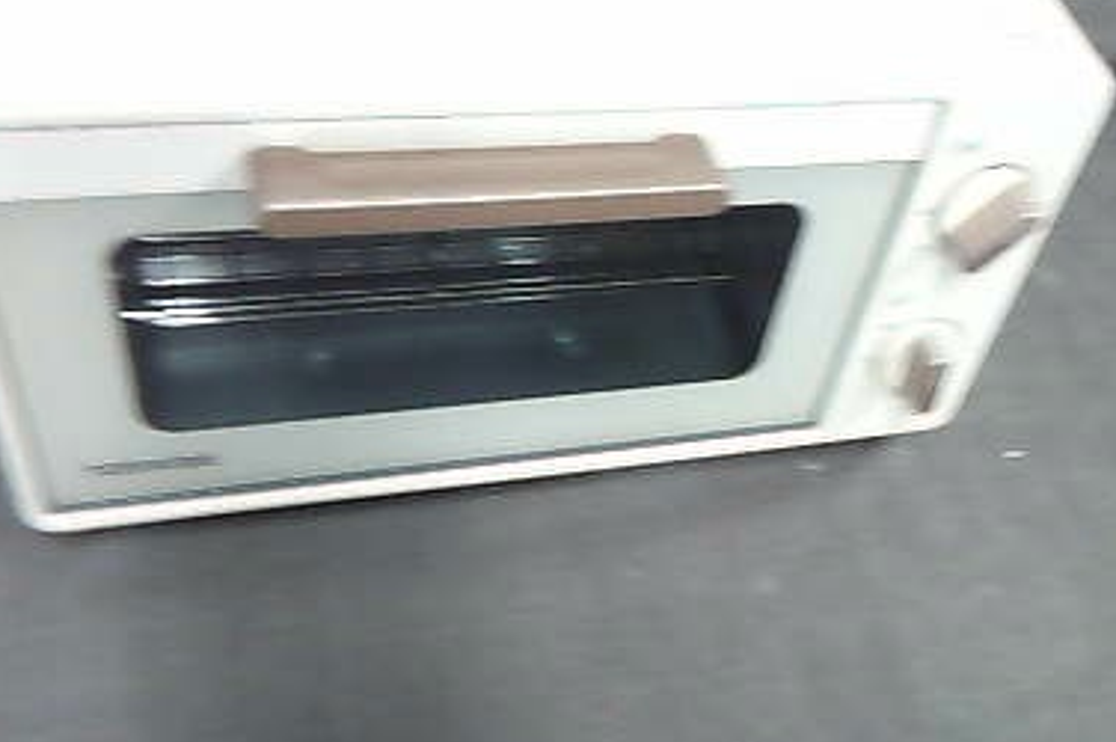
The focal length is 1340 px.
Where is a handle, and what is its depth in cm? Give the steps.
Location: (431, 188)
Edge pixels: (253, 192), (722, 178)
Size in pixels = √((722 − 253)² + (192 − 178)²) = 469 px
Actual size ≈ 13.3 cm
Distance from the camera = focal length × actual size ÷ size in pixels = 1340 × 13.3 ÷ 469 = 38.0 cm
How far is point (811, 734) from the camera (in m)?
0.517
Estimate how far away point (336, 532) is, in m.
0.533
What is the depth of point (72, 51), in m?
0.360
